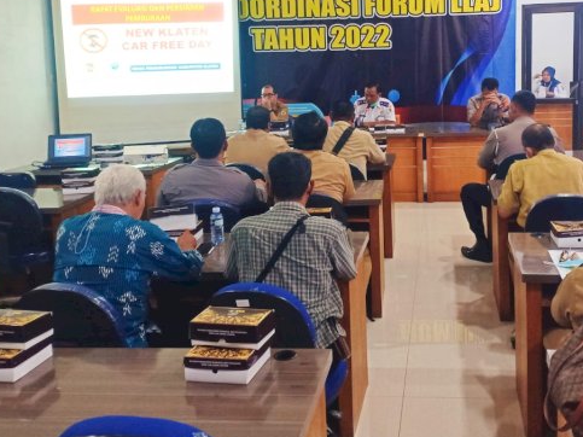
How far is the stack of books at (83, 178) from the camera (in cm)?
483.6
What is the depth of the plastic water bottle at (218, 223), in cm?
329.1
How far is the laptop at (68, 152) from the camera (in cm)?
574.2
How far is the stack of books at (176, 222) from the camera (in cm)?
314.1
